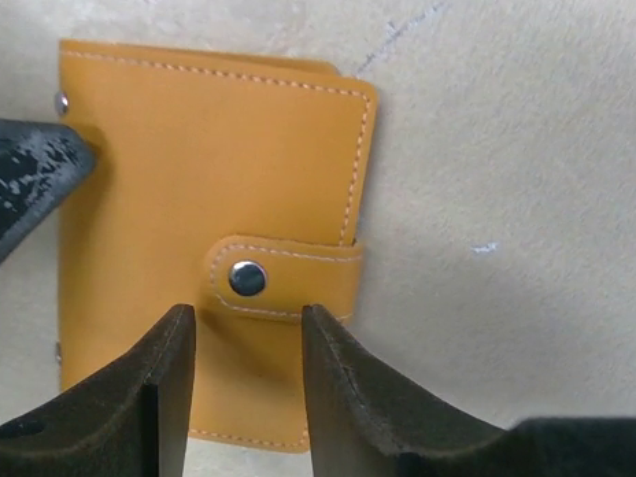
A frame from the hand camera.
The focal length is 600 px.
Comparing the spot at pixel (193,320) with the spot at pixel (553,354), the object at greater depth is the spot at pixel (553,354).
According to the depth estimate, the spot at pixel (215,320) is 16.0 cm from the camera.
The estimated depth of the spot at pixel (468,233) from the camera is 16.5 cm.
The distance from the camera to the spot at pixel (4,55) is 15.4 cm.
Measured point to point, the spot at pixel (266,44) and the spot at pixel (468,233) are 7.3 cm apart.
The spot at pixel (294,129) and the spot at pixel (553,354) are 9.6 cm apart.
